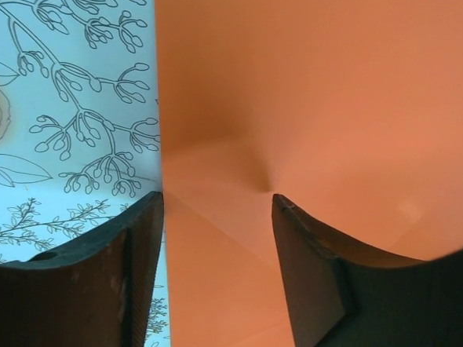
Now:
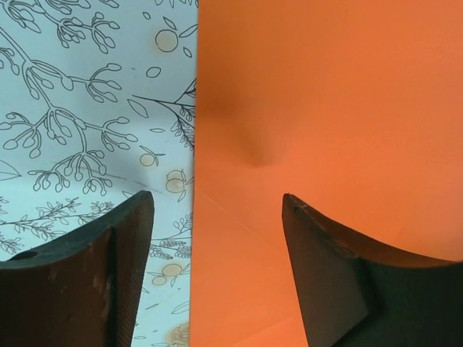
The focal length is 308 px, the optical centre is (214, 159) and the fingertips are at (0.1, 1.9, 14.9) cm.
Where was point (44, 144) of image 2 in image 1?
[73, 146]
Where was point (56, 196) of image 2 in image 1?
[86, 198]
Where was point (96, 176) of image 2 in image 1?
[124, 178]
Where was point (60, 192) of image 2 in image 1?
[90, 194]
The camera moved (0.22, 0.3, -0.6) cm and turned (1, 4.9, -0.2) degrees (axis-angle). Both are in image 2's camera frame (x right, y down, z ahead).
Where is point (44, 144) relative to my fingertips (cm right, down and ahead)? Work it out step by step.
In image 1: (73, 146)
Lens distortion: small
Corrected for the turn = (73, 146) rotated by (-1, -4.9, 0.2) degrees = (40, 150)
Parallax in y = 150 - 144 = 6 px, too small to triangulate
Depth ≈ 13.4 cm
Right of the camera = (x - centre x) · depth / focal length = (44 - 214) · 13.4 / 308 = -7.4 cm
Down from the camera = (y - centre y) · depth / focal length = (144 - 159) · 13.4 / 308 = -0.7 cm
From the fingertips = (right, down, depth) - fingertips = (-7.4, -0.7, 13.4) - (0.1, 1.9, 14.9) = (-7.5, -2.6, -1.5) cm
Between the fingers? no
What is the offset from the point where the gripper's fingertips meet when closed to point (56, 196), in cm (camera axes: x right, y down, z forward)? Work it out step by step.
In image 1: (86, 198)
Lens distortion: small
Corrected for the turn = (86, 198) rotated by (-1, -4.9, 0.2) degrees = (53, 205)
Parallax in y = 205 - 196 = 9 px, too small to triangulate
Depth ≈ 14.7 cm
Right of the camera = (x - centre x) · depth / focal length = (56 - 214) · 14.7 / 308 = -7.5 cm
Down from the camera = (y - centre y) · depth / focal length = (196 - 159) · 14.7 / 308 = 1.8 cm
From the fingertips = (right, down, depth) - fingertips = (-7.5, 1.8, 14.7) - (0.1, 1.9, 14.9) = (-7.6, -0.1, -0.2) cm
Between the fingers? no
